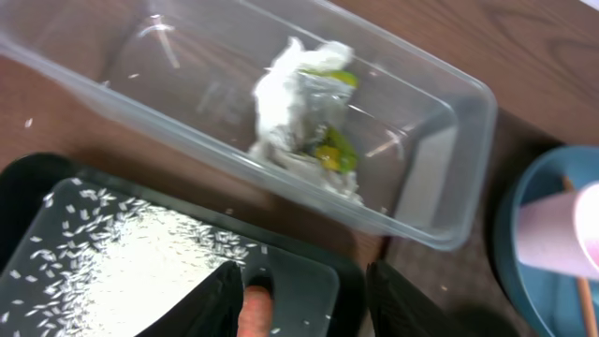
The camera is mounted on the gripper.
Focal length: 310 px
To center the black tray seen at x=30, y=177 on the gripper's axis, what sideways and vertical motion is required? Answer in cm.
left 19.8 cm, down 3.0 cm
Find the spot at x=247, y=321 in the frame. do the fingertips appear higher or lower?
higher
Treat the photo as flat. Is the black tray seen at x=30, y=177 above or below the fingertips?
above
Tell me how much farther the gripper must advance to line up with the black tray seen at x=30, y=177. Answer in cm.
roughly 12.3 cm
